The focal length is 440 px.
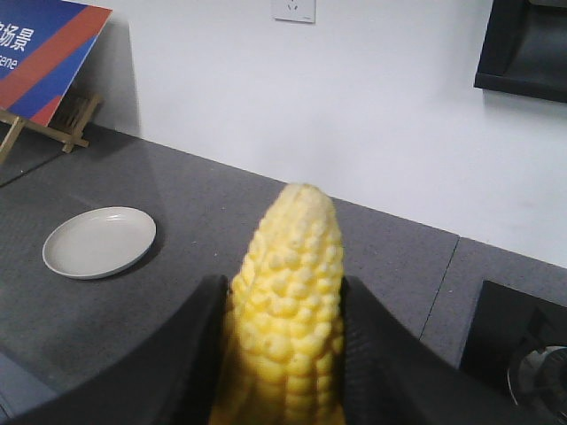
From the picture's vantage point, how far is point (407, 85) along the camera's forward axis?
771mm

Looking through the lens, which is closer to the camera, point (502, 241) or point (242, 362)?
point (242, 362)

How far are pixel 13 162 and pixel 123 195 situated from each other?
13.83 inches

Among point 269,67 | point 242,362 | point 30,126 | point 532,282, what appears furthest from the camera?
point 30,126

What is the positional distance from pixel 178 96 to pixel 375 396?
1.087m

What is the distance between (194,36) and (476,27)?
57.6 centimetres

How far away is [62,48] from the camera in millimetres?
1006

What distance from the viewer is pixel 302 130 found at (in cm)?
93.6

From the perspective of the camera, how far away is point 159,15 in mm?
984

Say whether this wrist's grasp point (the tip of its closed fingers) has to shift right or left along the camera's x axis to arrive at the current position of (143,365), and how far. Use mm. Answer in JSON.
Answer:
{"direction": "left", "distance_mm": 23}

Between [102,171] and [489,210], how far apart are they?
87.4cm

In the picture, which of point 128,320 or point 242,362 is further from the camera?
point 128,320

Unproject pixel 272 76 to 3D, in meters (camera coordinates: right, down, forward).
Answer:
(-0.024, -0.259, 0.908)

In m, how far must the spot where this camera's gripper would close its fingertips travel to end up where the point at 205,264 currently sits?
0.699

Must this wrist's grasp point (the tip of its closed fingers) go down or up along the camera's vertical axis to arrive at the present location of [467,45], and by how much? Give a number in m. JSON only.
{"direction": "up", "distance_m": 0.274}

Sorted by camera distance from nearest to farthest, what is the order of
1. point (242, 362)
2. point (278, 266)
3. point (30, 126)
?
1. point (242, 362)
2. point (278, 266)
3. point (30, 126)

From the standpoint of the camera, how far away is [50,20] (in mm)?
1051

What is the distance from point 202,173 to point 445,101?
58.3 centimetres

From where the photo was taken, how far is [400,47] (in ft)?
2.446

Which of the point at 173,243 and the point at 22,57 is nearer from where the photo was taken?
the point at 173,243

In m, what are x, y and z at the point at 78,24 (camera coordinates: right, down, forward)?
(-0.473, -0.408, 1.013)

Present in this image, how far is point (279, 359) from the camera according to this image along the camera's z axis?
0.087 m

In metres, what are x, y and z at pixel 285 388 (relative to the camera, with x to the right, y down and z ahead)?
(0.000, 0.037, 0.088)

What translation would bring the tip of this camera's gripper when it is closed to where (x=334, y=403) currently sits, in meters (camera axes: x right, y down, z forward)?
(0.012, 0.017, -0.017)

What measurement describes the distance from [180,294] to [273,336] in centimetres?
68.1

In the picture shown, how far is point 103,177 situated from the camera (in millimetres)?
1059

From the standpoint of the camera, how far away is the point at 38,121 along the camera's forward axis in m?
0.964
